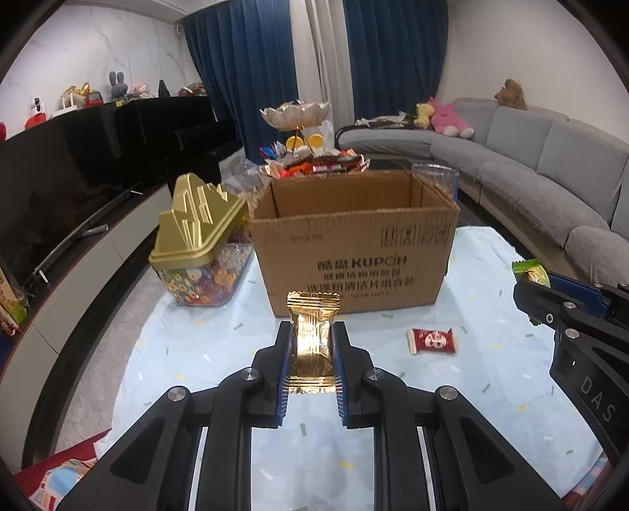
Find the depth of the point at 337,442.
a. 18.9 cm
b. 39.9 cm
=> a
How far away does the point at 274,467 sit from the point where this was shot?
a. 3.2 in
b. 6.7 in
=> b
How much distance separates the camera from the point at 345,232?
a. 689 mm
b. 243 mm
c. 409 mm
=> b
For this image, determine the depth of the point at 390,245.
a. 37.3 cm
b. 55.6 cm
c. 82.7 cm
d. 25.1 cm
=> d
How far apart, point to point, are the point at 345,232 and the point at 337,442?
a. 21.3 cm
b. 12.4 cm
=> a
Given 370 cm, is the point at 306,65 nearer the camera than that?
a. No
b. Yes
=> b
